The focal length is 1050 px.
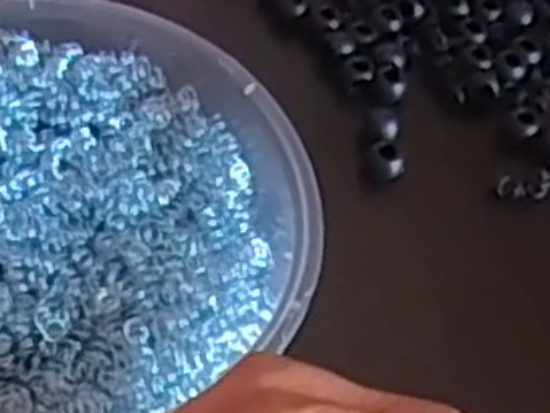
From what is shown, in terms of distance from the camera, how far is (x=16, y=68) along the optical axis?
384 millimetres

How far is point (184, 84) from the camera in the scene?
1.318ft

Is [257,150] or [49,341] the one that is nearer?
[49,341]

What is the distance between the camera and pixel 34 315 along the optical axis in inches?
13.74

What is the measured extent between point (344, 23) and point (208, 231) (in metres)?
0.14

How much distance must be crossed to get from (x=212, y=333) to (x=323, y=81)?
0.527 ft

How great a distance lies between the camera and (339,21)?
46.5 centimetres

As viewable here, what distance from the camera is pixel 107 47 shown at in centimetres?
40.2

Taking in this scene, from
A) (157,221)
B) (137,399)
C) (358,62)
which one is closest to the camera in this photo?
(137,399)

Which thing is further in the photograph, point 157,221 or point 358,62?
point 358,62

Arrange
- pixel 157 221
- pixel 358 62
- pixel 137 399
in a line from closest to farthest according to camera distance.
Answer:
pixel 137 399, pixel 157 221, pixel 358 62

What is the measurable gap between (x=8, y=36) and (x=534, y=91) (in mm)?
224

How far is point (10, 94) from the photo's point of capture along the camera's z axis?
1.246 ft

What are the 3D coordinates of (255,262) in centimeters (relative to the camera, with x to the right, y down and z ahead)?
(-0.7, 2.0, 37.7)

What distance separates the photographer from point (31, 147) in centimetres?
37.4

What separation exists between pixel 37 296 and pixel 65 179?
0.04 m

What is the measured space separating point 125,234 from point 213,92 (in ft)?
0.22

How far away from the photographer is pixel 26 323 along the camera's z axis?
0.35 meters

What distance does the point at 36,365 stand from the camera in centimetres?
33.8

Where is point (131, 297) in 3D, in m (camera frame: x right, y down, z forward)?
(-0.049, 0.031, 0.357)

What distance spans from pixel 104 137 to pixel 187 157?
3.2 cm

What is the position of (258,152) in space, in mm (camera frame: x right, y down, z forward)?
(-6, -20, 390)

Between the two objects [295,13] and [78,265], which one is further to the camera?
[295,13]
